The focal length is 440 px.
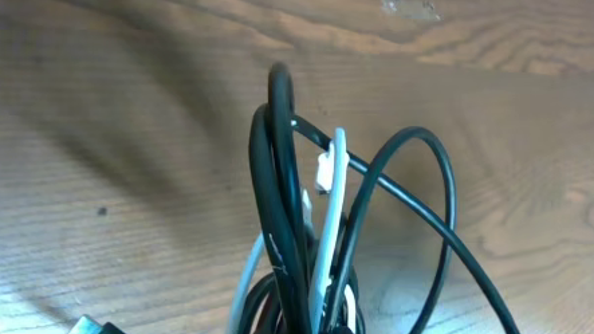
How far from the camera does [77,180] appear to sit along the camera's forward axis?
0.23 metres

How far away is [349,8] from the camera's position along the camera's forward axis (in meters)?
0.35

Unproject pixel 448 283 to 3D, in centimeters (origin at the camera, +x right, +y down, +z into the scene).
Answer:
(15.4, 11.9, 43.6)

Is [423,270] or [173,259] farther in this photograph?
[423,270]

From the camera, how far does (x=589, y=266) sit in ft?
2.24

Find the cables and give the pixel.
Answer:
(297, 213)

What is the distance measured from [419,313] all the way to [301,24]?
28.0 centimetres

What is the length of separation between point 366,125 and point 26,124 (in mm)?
240

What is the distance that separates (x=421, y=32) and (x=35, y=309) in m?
0.37

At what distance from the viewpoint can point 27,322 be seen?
21.0 centimetres

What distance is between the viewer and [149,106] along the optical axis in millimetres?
248

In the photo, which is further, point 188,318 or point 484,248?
point 484,248

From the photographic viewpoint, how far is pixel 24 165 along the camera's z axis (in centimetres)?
21.0

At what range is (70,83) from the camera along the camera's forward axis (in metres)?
0.22

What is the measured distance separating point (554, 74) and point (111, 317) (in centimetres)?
60.5

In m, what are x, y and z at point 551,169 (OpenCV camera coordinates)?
(0.345, 0.004, 0.586)

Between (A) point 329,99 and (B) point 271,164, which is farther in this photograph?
(A) point 329,99

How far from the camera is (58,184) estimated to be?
21.9 cm
